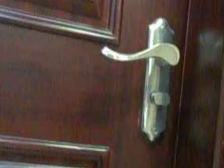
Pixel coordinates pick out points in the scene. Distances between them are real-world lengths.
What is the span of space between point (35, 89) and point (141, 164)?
0.634 feet

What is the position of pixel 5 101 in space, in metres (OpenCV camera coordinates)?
(-0.156, 0.019, 0.362)

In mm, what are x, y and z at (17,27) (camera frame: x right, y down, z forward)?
(-139, -62, 365)

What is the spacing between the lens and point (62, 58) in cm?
38.1

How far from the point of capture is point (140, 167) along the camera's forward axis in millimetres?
412

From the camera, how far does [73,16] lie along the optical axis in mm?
389

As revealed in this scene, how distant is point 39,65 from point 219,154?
0.272 m

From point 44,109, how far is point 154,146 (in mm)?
185

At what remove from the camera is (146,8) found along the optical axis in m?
0.415

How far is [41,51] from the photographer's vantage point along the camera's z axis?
0.373 m

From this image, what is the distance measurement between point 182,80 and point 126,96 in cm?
9.9

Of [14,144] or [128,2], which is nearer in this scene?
[14,144]

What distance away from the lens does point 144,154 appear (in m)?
0.413

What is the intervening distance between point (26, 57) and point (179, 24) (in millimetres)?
253

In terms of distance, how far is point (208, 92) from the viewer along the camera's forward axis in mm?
364

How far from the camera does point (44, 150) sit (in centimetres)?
37.5

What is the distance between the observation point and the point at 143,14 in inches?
16.27

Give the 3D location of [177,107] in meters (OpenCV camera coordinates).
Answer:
(0.110, 0.029, 0.420)

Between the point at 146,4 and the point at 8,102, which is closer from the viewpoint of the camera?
the point at 8,102

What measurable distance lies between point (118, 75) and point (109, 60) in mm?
22
